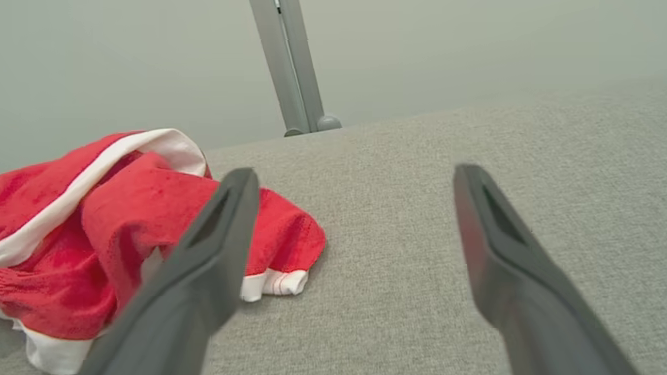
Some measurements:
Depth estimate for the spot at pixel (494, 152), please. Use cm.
about 39.2 centimetres
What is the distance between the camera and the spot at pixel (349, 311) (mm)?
about 278 millimetres
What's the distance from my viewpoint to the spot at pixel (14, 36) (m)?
about 0.773 metres
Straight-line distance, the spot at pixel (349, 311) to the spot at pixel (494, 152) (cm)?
about 19.1 centimetres
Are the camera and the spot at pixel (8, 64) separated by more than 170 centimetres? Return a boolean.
false
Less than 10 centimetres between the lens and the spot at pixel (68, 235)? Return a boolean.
false
